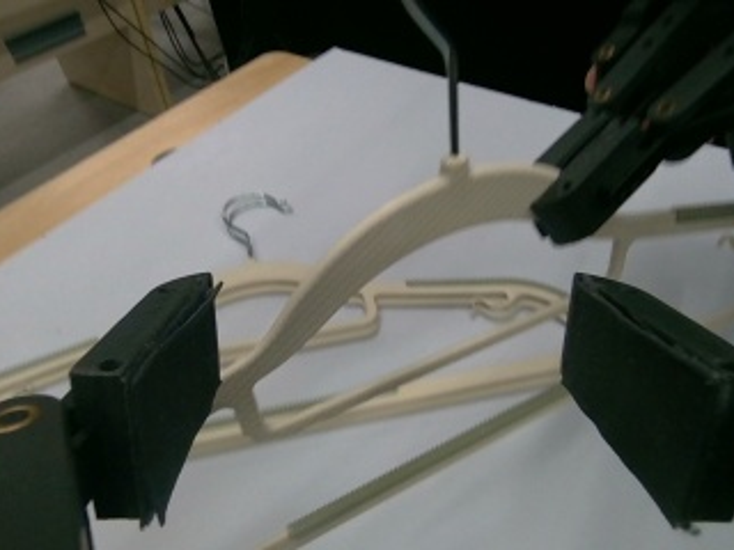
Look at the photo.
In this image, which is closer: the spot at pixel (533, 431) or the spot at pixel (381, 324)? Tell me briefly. The spot at pixel (533, 431), I think.
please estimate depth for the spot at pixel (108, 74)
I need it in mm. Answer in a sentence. The spot at pixel (108, 74) sits about 1676mm away.
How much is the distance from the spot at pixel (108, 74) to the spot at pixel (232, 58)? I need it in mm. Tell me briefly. approx 554mm
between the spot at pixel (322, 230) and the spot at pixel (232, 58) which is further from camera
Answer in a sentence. The spot at pixel (232, 58) is the farther one.
